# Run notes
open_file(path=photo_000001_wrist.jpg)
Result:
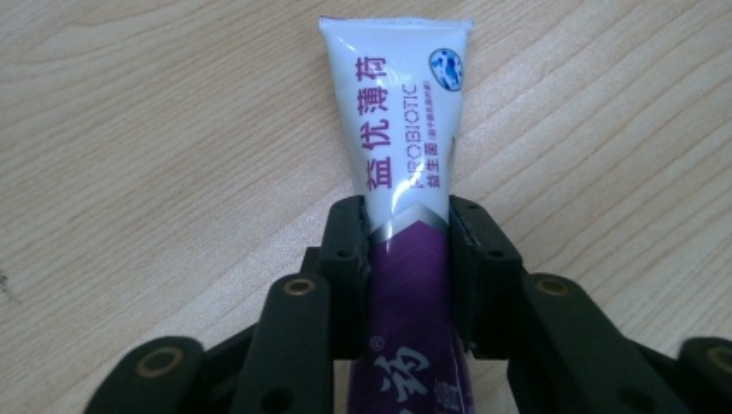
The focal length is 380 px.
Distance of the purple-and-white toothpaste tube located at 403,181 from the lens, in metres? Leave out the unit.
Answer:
0.088
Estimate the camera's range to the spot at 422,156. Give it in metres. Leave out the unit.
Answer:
0.088
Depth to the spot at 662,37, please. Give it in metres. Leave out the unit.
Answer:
0.121
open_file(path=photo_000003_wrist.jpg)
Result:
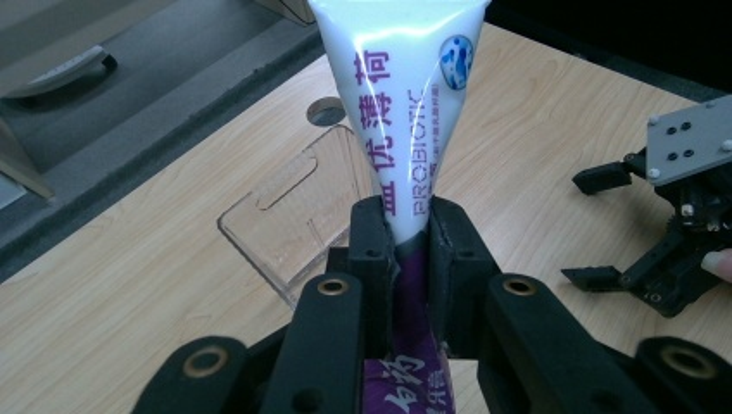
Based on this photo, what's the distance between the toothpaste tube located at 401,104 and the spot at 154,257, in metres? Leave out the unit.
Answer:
0.358
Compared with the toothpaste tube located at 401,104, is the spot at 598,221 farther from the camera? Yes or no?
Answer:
yes
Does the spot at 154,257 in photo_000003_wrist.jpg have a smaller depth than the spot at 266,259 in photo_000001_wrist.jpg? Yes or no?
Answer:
no
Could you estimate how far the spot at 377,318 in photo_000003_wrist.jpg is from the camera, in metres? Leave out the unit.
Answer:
0.080
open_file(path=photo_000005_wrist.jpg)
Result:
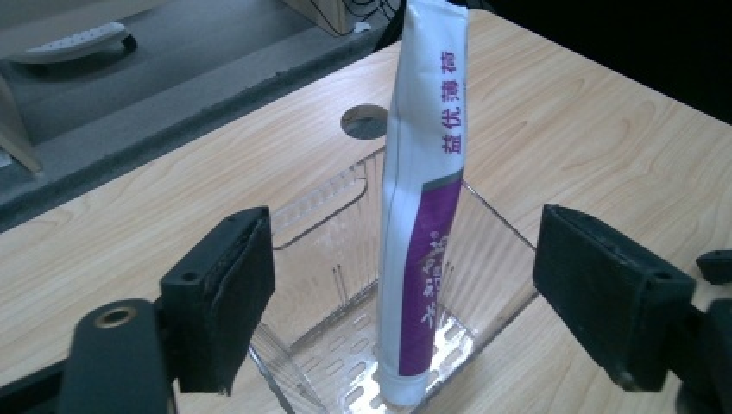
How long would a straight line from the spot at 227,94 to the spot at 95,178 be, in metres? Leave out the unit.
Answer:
0.519
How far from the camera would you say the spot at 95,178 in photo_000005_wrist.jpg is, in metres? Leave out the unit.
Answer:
1.190
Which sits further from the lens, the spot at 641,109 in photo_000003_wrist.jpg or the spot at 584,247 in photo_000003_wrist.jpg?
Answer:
spot at 641,109 in photo_000003_wrist.jpg
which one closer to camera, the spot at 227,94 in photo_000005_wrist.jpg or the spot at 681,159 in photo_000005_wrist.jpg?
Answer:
spot at 681,159 in photo_000005_wrist.jpg
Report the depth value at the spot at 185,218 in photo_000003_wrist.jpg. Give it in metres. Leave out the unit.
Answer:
0.384
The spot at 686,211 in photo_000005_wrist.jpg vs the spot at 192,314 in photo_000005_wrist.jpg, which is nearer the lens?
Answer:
spot at 192,314 in photo_000005_wrist.jpg
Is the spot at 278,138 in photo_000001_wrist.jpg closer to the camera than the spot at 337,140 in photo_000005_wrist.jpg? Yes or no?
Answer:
yes
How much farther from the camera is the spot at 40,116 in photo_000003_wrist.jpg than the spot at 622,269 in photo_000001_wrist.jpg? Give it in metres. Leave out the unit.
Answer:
1.418
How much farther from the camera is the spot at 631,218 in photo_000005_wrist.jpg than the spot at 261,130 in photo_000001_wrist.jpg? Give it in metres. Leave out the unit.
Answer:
0.161
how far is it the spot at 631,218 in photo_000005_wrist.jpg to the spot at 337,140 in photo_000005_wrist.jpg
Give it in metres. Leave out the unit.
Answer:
0.246
